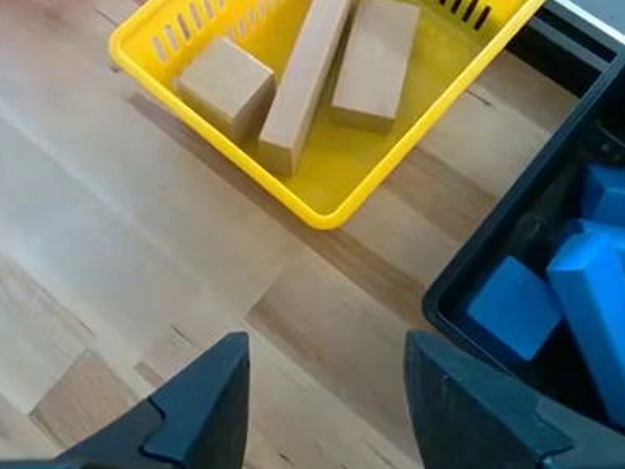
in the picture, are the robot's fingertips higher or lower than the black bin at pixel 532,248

lower

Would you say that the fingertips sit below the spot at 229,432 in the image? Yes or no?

no

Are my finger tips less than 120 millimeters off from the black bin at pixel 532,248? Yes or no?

no

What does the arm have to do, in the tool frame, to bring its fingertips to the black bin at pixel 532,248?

103 millimeters right, then 20 millimeters down, then 127 millimeters forward

